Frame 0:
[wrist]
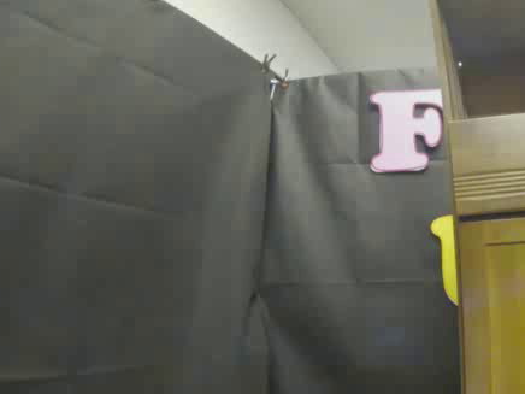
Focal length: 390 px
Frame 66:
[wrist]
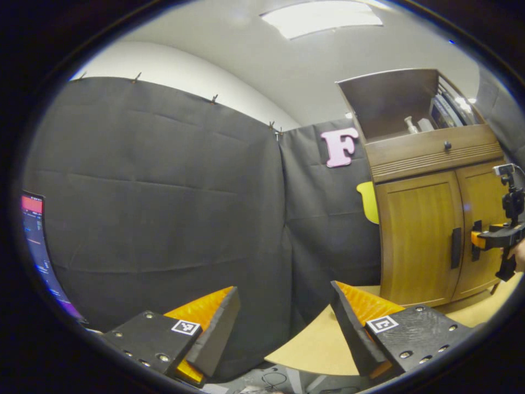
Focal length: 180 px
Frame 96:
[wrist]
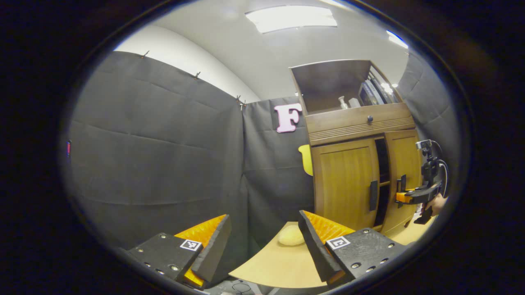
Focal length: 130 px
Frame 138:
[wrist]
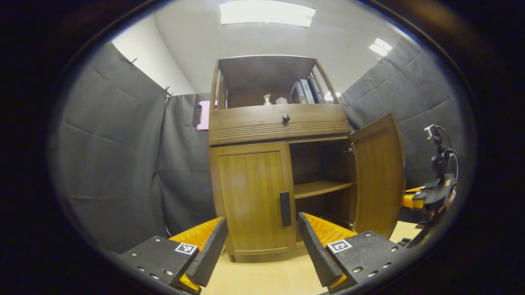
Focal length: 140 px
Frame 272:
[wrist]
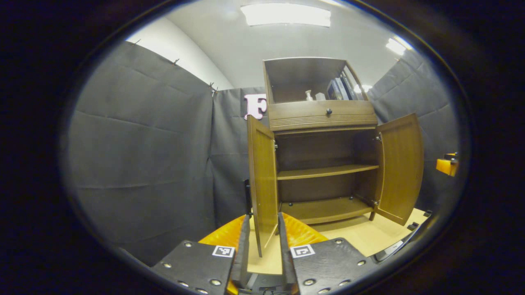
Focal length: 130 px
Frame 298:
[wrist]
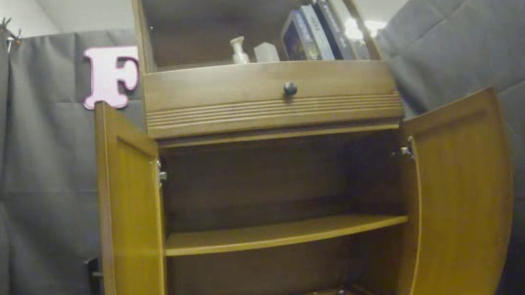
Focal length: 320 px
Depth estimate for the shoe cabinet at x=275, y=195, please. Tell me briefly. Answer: About 92.7 centimetres.
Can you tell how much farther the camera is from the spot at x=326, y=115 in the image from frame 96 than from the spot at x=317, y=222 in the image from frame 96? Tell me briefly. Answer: 36.4 centimetres behind.
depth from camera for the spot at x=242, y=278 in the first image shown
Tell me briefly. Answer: Somewhere near 91.5 centimetres.
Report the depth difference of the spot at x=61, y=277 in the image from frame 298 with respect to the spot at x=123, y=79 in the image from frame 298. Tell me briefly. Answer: Something like -36.9 centimetres.
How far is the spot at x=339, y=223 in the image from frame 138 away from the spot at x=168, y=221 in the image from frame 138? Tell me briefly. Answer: About 98.9 centimetres apart.
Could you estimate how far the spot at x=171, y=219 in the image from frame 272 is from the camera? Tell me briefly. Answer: Looks like 59.8 centimetres.
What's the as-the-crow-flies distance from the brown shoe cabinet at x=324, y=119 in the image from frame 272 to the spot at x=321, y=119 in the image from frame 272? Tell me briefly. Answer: About 1.0 centimetres.
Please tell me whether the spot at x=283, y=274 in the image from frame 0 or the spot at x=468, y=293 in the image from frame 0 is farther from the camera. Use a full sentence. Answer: The spot at x=283, y=274 in the image from frame 0 is the farther one.
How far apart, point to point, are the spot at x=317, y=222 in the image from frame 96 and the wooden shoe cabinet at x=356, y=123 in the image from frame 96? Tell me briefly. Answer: Straight line: 47.5 centimetres.
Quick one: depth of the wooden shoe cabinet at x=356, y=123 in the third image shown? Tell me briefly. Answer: 39.5 centimetres from the camera.
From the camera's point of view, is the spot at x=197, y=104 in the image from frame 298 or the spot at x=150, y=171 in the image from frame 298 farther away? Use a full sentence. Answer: It would be the spot at x=197, y=104 in the image from frame 298.
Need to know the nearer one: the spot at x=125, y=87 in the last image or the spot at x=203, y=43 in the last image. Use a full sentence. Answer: The spot at x=203, y=43 in the last image is closer to the camera.
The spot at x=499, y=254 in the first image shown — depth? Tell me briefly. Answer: The depth is 36.1 centimetres.
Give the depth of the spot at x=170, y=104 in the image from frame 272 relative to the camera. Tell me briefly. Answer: Depth: 79.4 centimetres.
